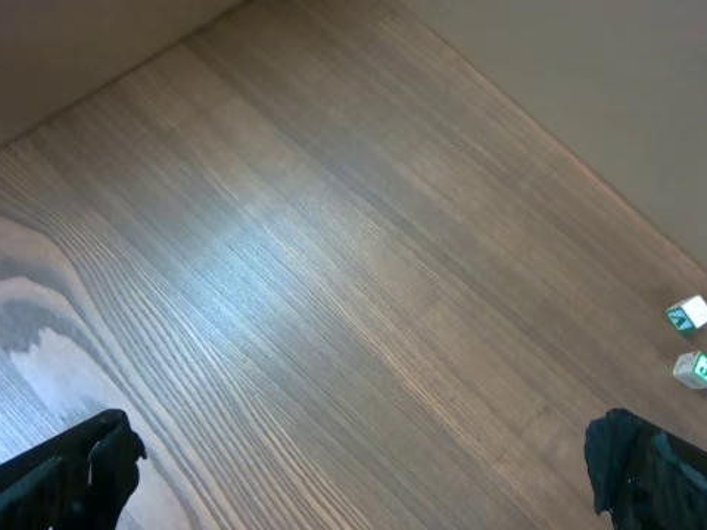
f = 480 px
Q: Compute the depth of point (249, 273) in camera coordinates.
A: 538 mm.
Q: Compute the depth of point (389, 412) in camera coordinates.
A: 500 mm.
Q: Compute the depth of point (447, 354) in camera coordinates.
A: 527 mm.
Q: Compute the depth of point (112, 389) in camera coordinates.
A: 484 mm.
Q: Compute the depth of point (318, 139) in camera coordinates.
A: 607 mm.
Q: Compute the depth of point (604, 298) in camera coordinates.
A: 568 mm.
